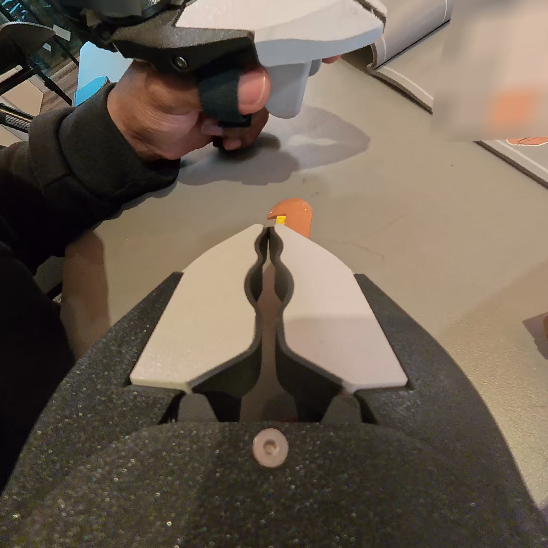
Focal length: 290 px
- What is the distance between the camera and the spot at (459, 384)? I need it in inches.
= 2.7
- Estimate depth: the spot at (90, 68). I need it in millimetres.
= 470
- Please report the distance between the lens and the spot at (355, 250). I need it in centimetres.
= 16.9
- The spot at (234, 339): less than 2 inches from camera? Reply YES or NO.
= NO.
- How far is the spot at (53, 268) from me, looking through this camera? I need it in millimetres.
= 327
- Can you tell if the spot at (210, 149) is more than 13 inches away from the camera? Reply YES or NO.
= NO.
